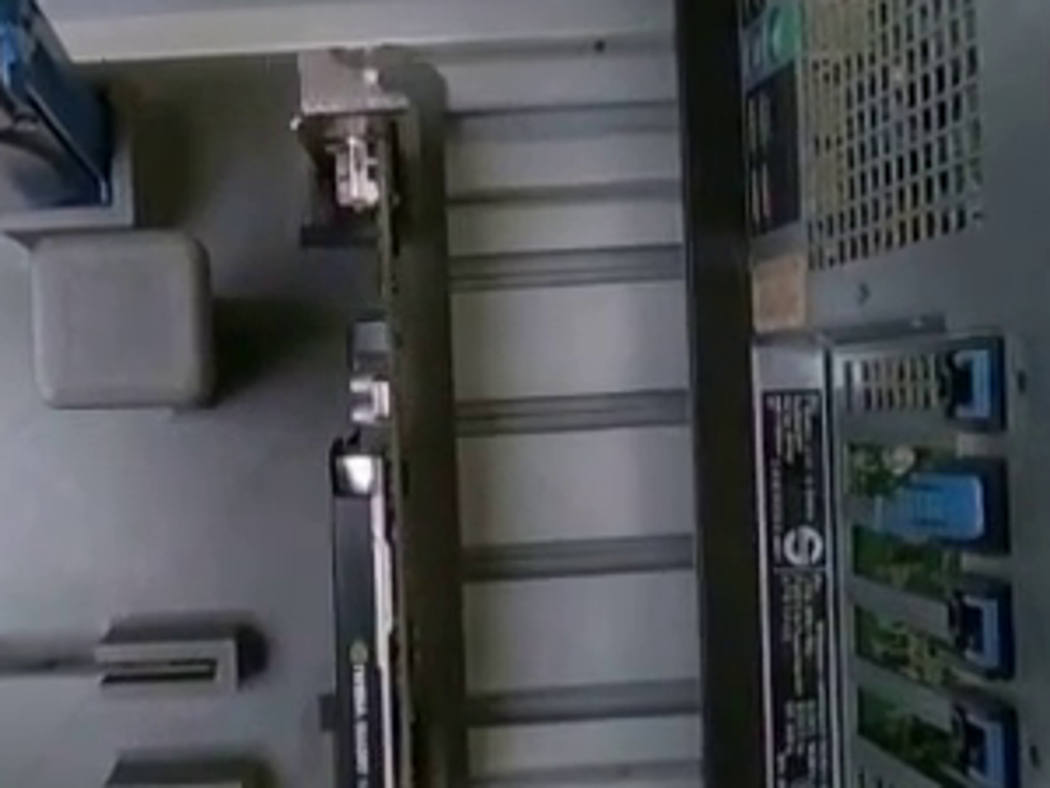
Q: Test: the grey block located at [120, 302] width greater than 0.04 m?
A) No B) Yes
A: A)
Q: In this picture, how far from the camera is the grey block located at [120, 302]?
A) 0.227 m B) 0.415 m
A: A)
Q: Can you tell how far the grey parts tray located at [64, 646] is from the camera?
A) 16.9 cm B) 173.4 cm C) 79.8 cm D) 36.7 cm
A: D)
